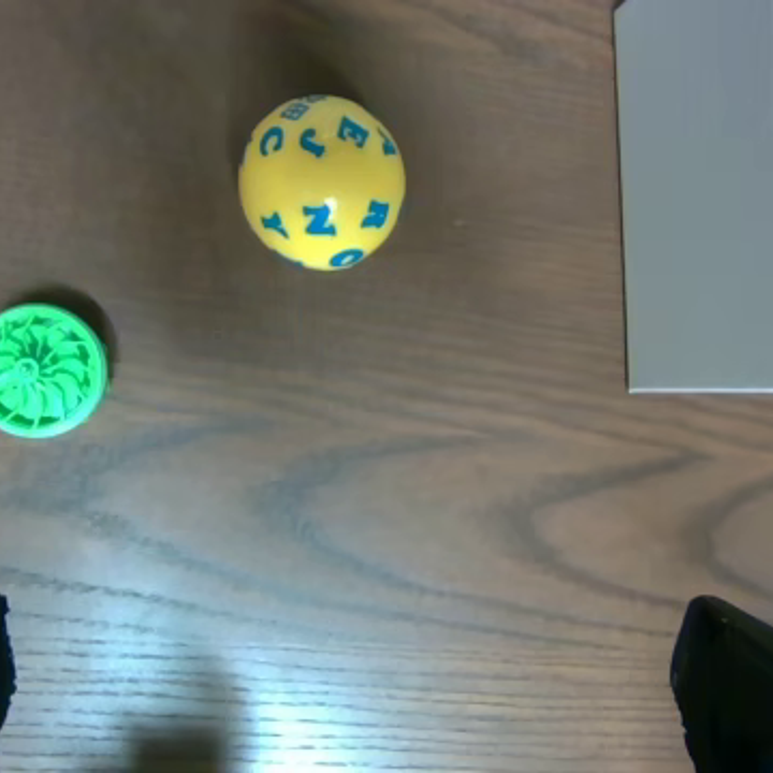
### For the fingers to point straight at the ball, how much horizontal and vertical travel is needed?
Correction is 0.4 centimetres to the left and 3.2 centimetres up.

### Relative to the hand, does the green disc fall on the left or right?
The green disc? left.

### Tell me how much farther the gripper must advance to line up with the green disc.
That'd be 17.1 centimetres.

